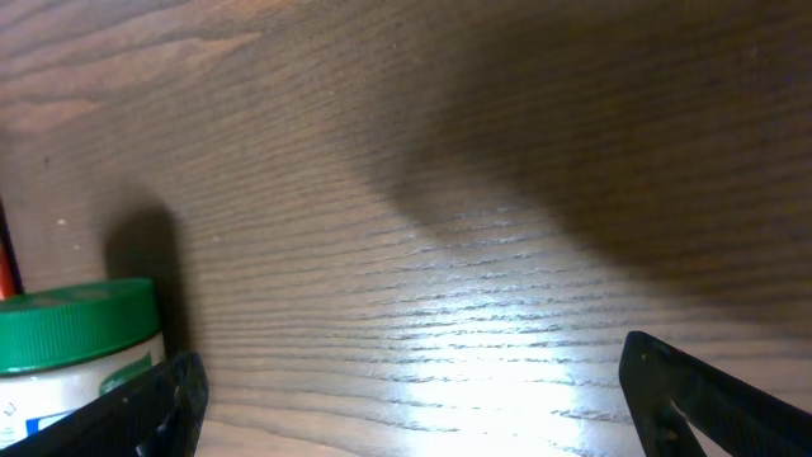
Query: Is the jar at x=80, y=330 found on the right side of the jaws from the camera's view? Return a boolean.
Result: false
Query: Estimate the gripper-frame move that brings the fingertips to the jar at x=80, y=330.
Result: 5.0 inches to the left / 1.3 inches down / 2.2 inches forward
